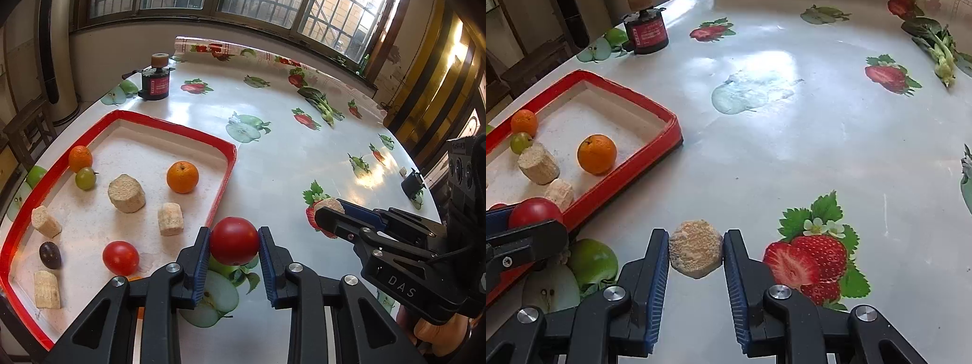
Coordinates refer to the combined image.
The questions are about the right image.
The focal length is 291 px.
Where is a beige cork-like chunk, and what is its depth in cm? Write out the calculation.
Location: (696, 248)
Edges: (696, 219), (696, 279)
Span in pixels = 279 - 219 = 60 px
Physical span ≈ 2.4 cm
Depth = focal length · physical span / span in pixels = 291 · 2.4 / 60 = 11.6 cm
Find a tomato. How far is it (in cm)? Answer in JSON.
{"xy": [536, 211], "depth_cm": 14.4}
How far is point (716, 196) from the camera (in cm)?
21.9
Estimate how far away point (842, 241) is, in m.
0.17
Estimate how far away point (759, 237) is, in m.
0.19
